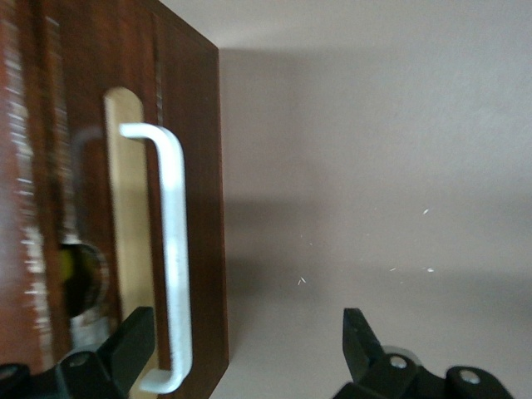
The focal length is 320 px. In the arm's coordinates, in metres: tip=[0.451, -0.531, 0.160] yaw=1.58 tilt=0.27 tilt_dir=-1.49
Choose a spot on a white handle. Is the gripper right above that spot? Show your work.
White handle: at (160, 381)
Where the gripper would land: (302, 246)
Error right in the picture ≈ -0.066 m
Error up in the picture ≈ -0.054 m
Picture right, in the arm's axes = (cos(yaw), sin(yaw)) = (cos(1.58), sin(1.58)) = (-0.009, 1.000)
Picture up, in the arm's axes = (-sin(yaw), cos(yaw)) = (-1.000, -0.009)
Move = error right · picture right + error up · picture up = -0.066 · (-0.009, 1.000) + (-0.054) · (-1.000, -0.009) = (0.055, -0.066) m
Target = tip + move = (0.451, -0.531) + (0.055, -0.066) = (0.506, -0.597) m
Length of the move = √(0.055² + (-0.066)²) = 0.086 m
Lined up (within 0.02 m)? 0.086 ≥ 0.02, so no
